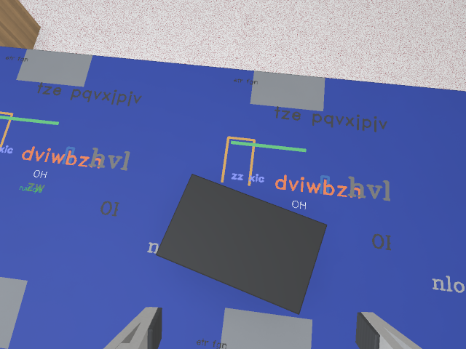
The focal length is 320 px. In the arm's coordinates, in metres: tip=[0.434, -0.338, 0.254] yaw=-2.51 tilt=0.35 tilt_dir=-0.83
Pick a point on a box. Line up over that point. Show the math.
Box: at (244, 243)
Spot straight below the gripper: (247, 292)
Gap right in the picture ~ -0.004 m
Gap up in the picture ~ 0.037 m
Picture right, in the arm's axes = (cos(yaw), sin(yaw)) = (cos(-2.51), sin(-2.51)) = (-0.807, -0.590)
Picture up, in the arm's axes = (-sin(yaw), cos(yaw)) = (0.590, -0.807)
Move = gap right * picture right + gap up * picture up = -0.004 * (-0.807, -0.590) + 0.037 * (0.590, -0.807) = (0.025, -0.027) m
Target = tip + move = (0.434, -0.338) + (0.025, -0.027) = (0.459, -0.365) m
Distance to move = sqrt(0.025**2 + (-0.027)**2) = 0.037 m
Lined up to begin with (within 0.02 m)? 0.037 >= 0.02, so no
